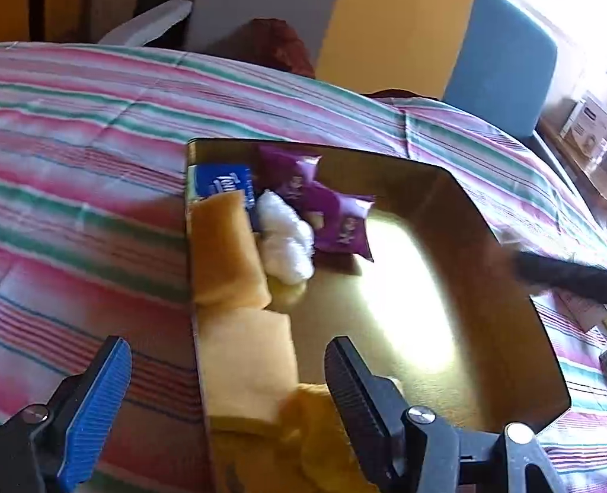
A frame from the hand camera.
Prompt: Am I right that the spot at [522, 140] is closer to the camera than the spot at [138, 257], or not?
Response: No

Prompt: Am I right that the spot at [47, 252] is closer to the camera than the spot at [131, 212], or not?
Response: Yes

Prompt: Am I right that the spot at [380, 367] is closer to the camera than the spot at [520, 166], or not?
Response: Yes

